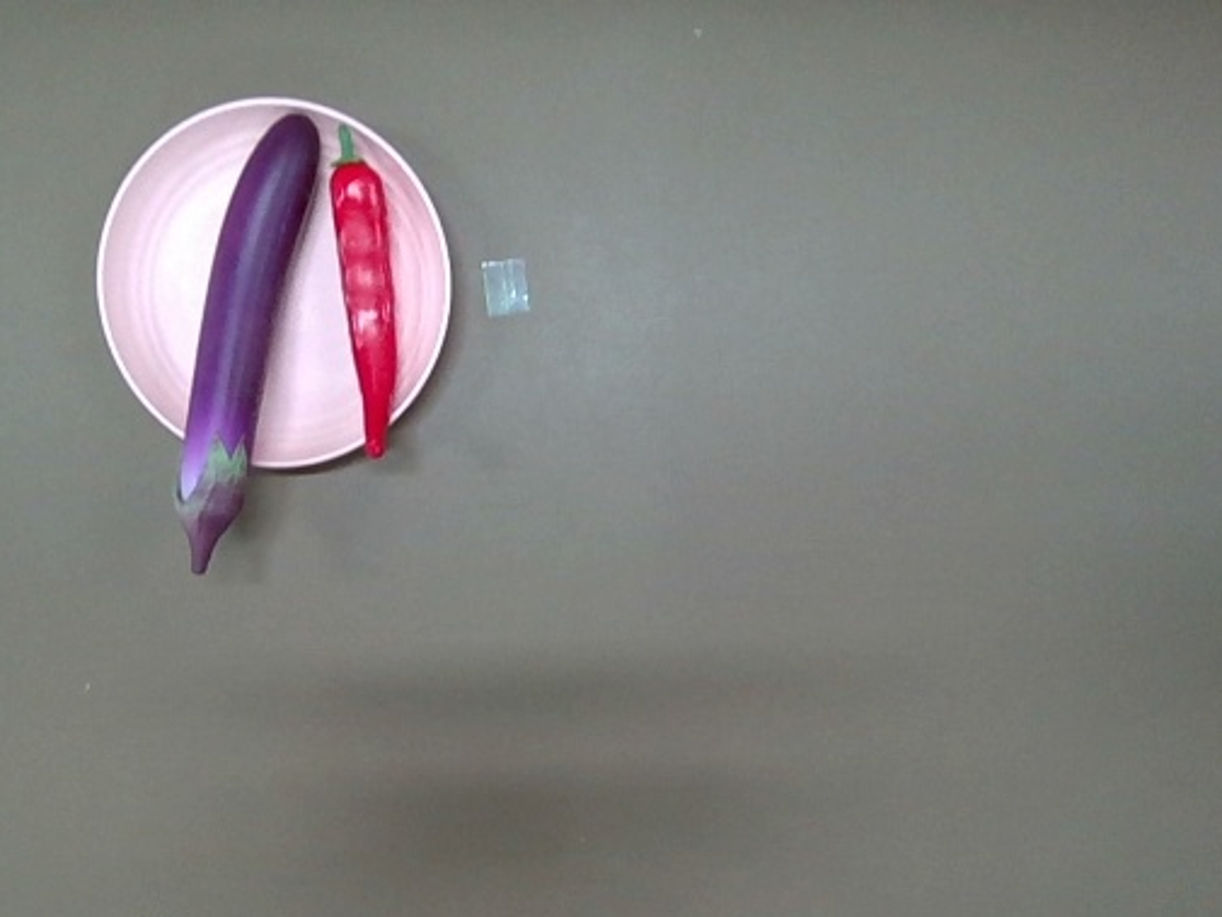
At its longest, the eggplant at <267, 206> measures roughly 236 mm.
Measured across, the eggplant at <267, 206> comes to 37 mm.
